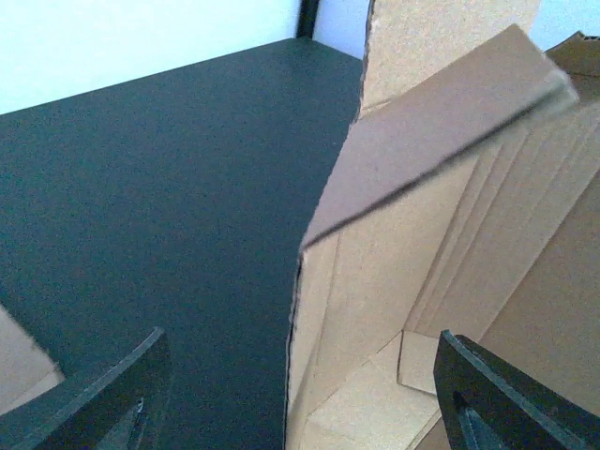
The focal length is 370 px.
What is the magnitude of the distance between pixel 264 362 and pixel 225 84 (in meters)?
0.40

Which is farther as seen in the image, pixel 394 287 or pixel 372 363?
pixel 372 363

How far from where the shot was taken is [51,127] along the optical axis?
375 millimetres

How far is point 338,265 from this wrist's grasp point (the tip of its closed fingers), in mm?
48

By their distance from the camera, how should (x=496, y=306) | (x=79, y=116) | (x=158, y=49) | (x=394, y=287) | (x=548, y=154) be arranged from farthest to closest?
(x=158, y=49), (x=79, y=116), (x=496, y=306), (x=394, y=287), (x=548, y=154)

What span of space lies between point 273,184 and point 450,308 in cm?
20.3

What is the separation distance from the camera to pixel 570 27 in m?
0.52

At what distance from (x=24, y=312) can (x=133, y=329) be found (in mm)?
68

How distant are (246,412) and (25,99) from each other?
427 mm

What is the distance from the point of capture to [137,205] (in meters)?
0.32

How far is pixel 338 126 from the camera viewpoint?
1.575ft

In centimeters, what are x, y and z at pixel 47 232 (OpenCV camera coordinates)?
(-19.4, 0.3, 27.9)

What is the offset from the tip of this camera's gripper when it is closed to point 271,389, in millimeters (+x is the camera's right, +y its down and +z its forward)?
(-19, 65, 127)

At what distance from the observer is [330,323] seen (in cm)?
16.2

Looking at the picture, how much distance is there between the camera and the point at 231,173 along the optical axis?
1.208 ft

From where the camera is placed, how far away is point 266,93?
1.682 ft

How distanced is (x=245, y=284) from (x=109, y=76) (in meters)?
0.38

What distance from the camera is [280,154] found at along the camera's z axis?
40.9 centimetres

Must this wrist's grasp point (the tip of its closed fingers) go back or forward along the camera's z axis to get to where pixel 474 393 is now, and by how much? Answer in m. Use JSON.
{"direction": "back", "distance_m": 0.023}

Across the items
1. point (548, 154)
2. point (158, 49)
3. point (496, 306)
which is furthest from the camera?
point (158, 49)

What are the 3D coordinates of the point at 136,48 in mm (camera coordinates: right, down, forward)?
(-220, -240, 489)

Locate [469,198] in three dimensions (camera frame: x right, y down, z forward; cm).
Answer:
(8.7, -1.5, 19.0)

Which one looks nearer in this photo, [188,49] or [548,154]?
[548,154]

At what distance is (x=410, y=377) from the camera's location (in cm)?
24.0

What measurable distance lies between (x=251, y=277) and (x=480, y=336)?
0.539ft

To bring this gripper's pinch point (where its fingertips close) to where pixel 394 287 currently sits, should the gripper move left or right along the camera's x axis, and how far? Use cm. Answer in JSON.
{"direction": "right", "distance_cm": 5.0}
